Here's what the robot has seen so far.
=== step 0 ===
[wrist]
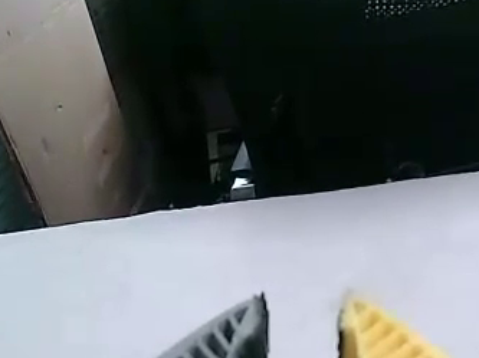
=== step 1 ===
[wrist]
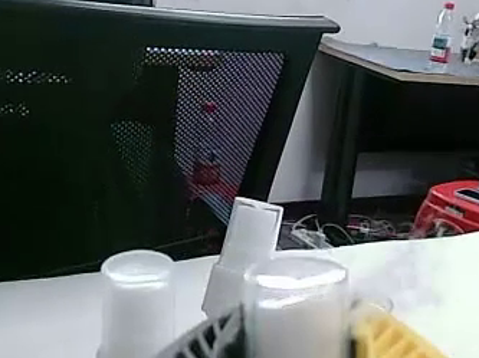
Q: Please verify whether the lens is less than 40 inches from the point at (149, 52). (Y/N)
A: Y
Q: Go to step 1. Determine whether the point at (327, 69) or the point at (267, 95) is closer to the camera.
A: point at (267, 95)
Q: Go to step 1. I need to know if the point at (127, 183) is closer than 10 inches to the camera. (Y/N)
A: N
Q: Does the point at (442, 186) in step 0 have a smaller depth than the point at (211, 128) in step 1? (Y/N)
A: Y
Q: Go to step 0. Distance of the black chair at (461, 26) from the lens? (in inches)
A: 21.3
